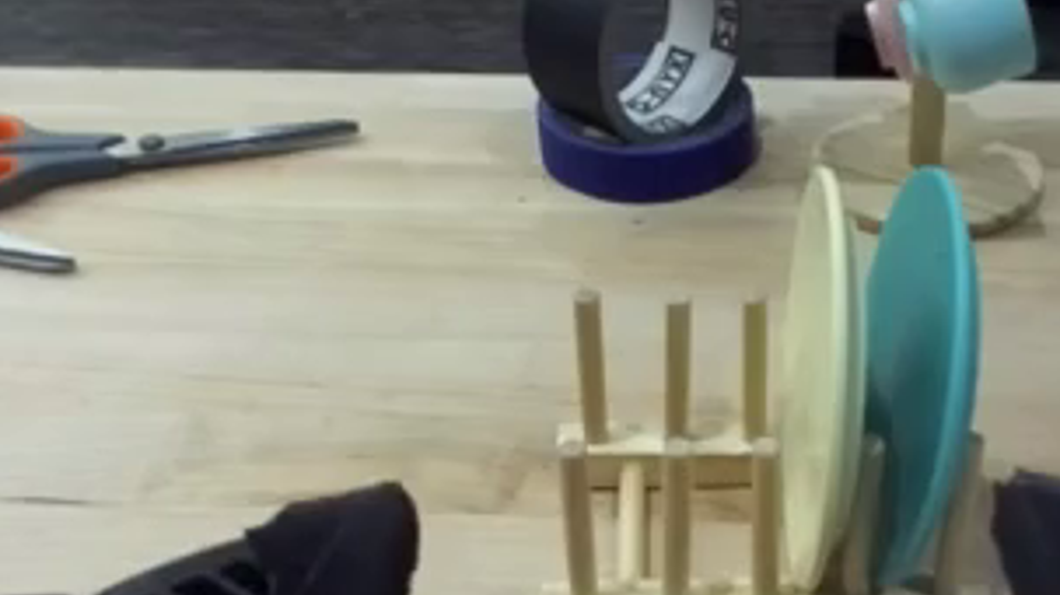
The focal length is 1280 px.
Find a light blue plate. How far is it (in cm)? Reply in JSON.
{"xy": [928, 260], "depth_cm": 32.9}
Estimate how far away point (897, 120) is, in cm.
58.3
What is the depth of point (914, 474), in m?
0.315
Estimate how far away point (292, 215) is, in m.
0.545
